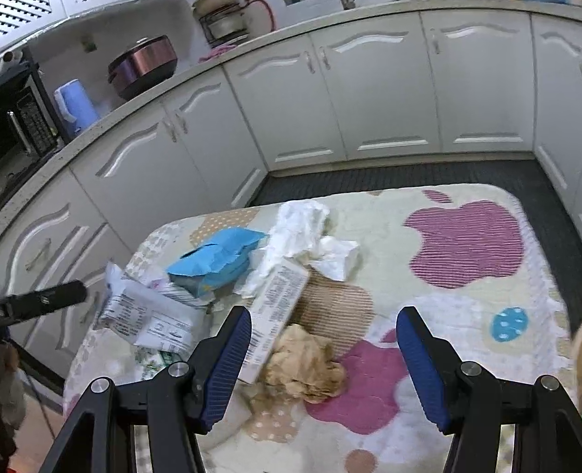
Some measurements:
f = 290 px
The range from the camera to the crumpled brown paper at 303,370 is 6.9 inches.
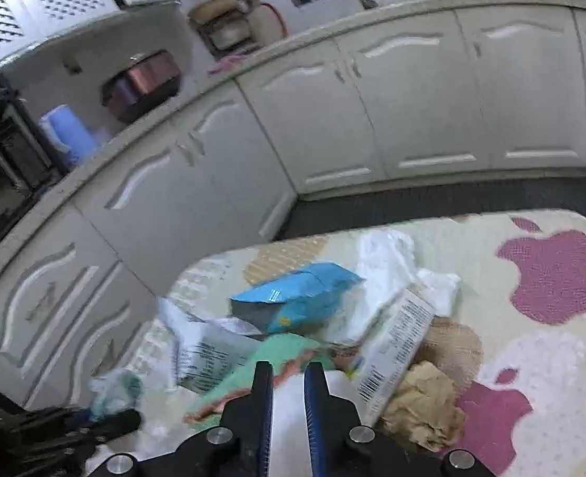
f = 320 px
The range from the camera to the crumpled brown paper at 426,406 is 6.3 inches.
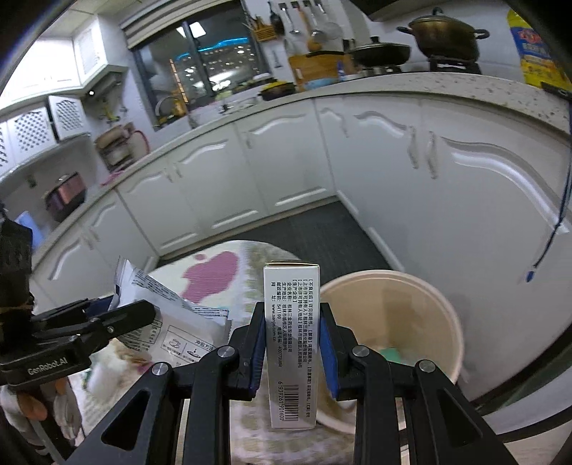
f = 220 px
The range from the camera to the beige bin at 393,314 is 15.3 inches.
